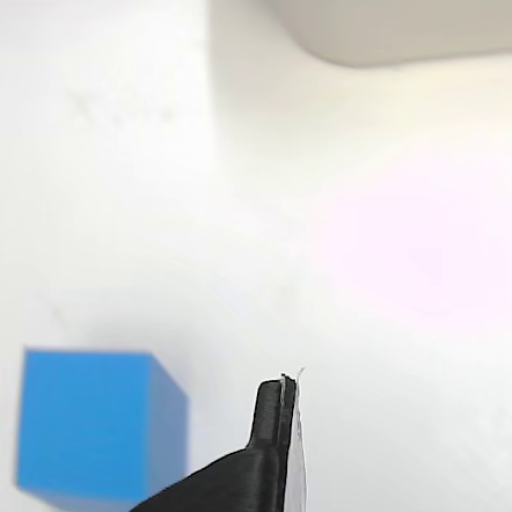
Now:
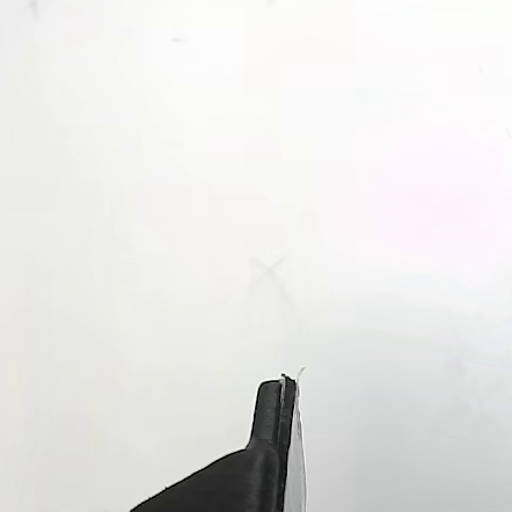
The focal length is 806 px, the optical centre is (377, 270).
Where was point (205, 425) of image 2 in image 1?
out of view
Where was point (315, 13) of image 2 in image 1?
[319, 321]
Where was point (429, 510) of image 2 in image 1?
out of view
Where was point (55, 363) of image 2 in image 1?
out of view
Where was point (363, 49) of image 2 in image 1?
[367, 355]
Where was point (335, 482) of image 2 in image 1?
out of view
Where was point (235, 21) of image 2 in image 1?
[249, 334]
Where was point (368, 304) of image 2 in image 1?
out of view
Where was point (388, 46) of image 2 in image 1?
[389, 350]
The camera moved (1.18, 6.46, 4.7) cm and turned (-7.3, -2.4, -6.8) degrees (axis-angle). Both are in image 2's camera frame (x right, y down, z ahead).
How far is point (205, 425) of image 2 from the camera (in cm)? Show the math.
Same point in image 1: out of view, so can't triangulate
Depth ≈ 21.2 cm
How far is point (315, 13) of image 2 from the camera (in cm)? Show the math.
Same point in image 1: (319, 321)
Lens distortion: too large to triangulate
Depth ≈ 25.4 cm
